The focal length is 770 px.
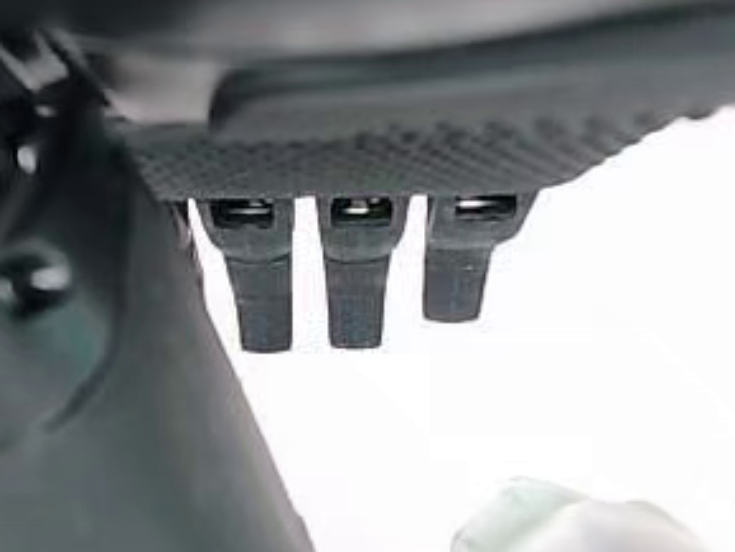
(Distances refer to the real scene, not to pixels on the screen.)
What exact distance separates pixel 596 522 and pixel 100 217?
0.510 ft

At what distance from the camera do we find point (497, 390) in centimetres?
49.8

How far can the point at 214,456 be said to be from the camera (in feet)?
0.213

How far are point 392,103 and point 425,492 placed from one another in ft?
1.504

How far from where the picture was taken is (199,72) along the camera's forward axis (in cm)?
6.1

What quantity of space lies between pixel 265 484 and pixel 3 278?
0.110 ft

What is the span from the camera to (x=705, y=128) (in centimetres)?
49.8

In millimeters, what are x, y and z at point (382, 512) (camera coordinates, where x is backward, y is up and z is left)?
(-502, -159, -12)

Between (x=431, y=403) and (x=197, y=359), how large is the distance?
0.455 metres

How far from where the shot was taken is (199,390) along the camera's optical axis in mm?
64

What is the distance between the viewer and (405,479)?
503mm

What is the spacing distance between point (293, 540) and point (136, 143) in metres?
0.042

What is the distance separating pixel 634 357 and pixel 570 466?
75 millimetres

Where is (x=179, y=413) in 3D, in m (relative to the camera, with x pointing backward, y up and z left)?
(-0.062, -0.011, 0.016)

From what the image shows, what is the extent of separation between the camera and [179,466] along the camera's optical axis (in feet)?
0.200

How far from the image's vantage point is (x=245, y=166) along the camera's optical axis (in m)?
0.084

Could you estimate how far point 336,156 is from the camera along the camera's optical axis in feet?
0.279

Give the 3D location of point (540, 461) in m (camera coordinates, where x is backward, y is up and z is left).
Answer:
(-0.480, -0.116, -0.108)
